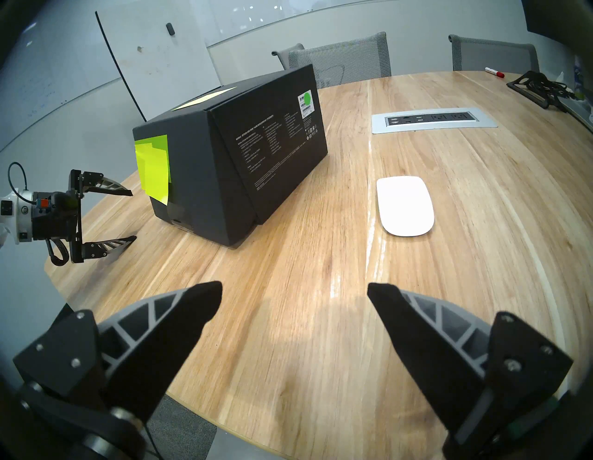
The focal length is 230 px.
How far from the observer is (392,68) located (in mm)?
2140

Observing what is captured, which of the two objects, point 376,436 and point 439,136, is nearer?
point 376,436

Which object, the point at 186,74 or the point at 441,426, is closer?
the point at 441,426

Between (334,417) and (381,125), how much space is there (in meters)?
0.499

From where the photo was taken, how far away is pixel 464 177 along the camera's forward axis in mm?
274

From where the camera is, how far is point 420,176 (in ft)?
0.981

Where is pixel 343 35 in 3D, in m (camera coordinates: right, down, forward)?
(0.512, -1.921, 2.054)

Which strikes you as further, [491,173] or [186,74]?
[186,74]

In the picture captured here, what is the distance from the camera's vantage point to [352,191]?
12.36 inches

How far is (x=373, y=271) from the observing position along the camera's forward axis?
8.27 inches

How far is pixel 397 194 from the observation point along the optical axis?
0.890ft

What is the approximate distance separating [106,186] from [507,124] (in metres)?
0.744

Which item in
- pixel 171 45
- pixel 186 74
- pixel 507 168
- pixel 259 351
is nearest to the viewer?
pixel 259 351

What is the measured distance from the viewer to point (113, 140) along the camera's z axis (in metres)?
1.698

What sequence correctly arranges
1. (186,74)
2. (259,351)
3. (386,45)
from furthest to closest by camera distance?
(186,74)
(386,45)
(259,351)

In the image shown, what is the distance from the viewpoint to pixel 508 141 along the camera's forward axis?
1.019ft

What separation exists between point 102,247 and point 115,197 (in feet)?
1.189

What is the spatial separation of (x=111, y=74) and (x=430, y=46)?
2.992 metres

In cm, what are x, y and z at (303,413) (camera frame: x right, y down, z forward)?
(0.7, 13.1, 13.8)

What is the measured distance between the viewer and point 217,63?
8.314 feet

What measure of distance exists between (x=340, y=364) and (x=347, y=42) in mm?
1151

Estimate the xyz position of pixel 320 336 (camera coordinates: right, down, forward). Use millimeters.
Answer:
(22, 92, 177)

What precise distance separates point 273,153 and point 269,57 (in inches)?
108.95
